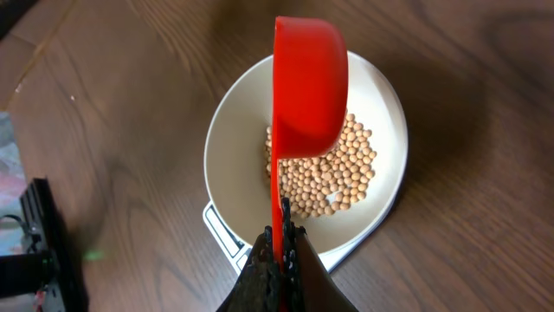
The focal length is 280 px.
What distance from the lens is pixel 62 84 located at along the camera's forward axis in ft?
2.089

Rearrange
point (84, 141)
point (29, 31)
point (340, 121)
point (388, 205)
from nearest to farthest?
point (340, 121) < point (388, 205) < point (84, 141) < point (29, 31)

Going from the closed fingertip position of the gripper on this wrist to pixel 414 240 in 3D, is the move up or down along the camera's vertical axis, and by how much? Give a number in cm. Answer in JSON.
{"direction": "down", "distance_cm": 4.4}

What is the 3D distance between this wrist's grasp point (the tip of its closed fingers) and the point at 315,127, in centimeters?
4.9

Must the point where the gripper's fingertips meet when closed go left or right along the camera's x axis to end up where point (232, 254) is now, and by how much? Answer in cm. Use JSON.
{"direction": "left", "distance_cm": 4.8}

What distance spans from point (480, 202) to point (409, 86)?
0.415 ft

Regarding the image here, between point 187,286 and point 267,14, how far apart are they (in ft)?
1.255

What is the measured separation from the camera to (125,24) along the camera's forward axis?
56.3 centimetres

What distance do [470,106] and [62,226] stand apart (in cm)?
65.8

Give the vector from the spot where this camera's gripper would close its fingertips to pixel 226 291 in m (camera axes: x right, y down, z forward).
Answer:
(-0.057, 0.128, 0.238)

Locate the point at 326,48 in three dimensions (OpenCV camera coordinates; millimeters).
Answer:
(20, -41, 109)

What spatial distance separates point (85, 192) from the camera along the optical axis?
0.507 meters

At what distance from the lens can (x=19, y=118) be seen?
0.709 metres

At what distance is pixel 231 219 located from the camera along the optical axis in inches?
9.20

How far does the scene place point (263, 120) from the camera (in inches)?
11.39

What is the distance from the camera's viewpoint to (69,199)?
20.72 inches

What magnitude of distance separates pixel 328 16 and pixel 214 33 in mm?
185

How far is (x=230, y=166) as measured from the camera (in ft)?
0.880

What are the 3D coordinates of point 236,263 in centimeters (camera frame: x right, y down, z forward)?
(-4.3, 12.3, 31.8)

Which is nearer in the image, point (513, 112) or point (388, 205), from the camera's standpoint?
point (388, 205)

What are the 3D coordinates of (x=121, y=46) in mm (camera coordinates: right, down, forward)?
(-303, -215, 553)

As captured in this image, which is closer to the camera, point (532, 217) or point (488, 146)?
point (532, 217)

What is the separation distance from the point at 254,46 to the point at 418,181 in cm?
27.2

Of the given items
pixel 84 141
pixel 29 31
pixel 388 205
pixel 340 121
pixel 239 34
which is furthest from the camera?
pixel 29 31

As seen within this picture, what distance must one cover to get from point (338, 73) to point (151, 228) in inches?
15.49

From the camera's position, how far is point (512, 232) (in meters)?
0.225

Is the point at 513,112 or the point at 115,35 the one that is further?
the point at 115,35
